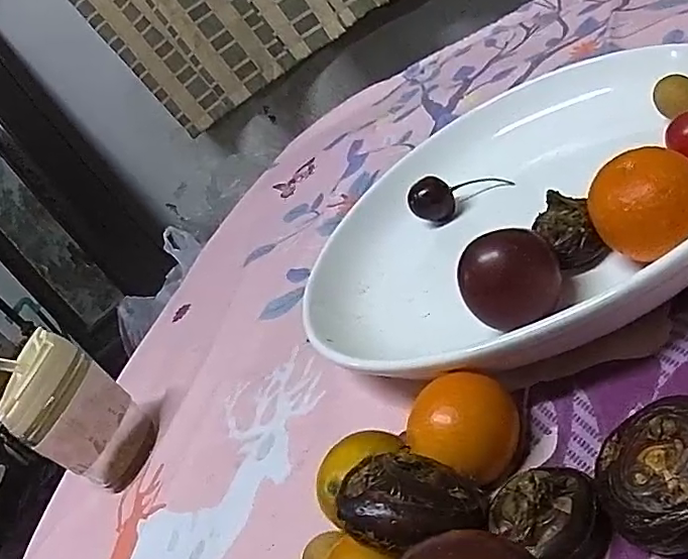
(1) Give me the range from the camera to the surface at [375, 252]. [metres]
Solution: 0.365 m
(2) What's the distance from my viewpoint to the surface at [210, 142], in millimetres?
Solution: 1591 mm
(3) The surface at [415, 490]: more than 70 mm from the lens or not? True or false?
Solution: true
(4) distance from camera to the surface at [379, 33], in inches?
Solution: 48.1 in
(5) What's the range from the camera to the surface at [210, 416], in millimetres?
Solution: 398 mm
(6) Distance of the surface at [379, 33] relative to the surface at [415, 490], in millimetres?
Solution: 1206 mm
